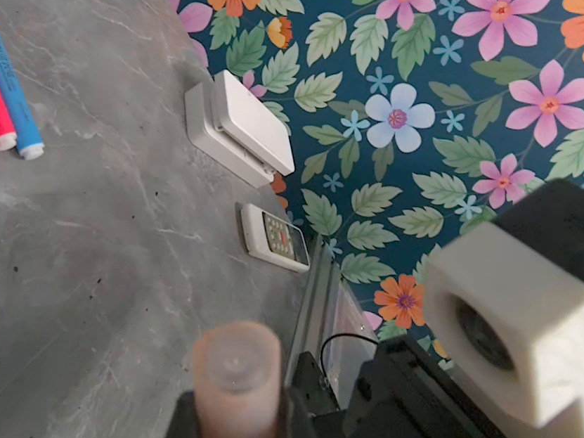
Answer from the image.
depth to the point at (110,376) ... 29.8 centimetres.
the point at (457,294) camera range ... 11.9 centimetres.
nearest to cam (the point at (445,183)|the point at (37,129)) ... The point at (37,129).
